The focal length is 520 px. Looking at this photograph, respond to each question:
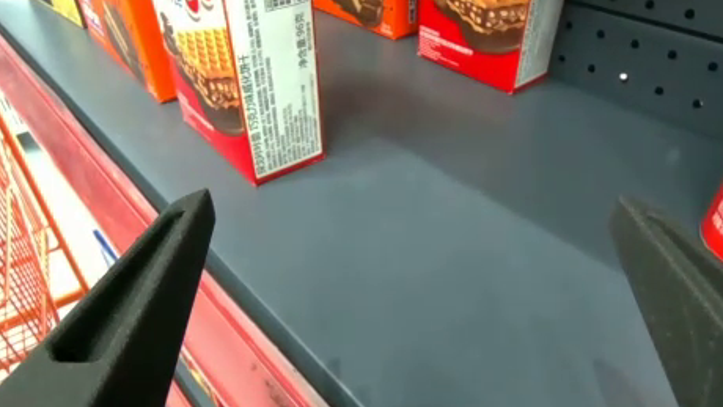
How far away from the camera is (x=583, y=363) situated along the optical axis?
19.5 cm

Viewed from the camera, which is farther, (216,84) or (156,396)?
(216,84)

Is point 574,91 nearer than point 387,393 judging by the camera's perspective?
No

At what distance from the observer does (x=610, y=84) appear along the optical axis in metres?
0.380

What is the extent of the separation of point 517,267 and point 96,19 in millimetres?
412

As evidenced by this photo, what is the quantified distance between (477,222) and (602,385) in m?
0.102

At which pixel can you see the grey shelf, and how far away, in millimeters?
[475, 288], 229 millimeters

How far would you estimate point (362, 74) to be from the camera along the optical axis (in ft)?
1.338

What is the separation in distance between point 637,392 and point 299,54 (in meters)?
0.218

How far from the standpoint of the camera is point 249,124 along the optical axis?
10.75 inches

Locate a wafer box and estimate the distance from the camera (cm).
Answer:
(231, 51), 25.2 cm

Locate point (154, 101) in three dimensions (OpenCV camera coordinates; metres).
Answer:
(-0.152, -0.075, 0.386)

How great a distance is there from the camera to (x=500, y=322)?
21.3 centimetres

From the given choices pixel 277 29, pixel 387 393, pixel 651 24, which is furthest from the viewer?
pixel 651 24

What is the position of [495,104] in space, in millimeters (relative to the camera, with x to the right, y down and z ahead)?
(96, -71, 367)

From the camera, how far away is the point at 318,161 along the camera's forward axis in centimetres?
31.3

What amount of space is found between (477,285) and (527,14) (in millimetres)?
210

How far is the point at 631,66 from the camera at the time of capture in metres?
0.365

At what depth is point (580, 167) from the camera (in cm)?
30.2
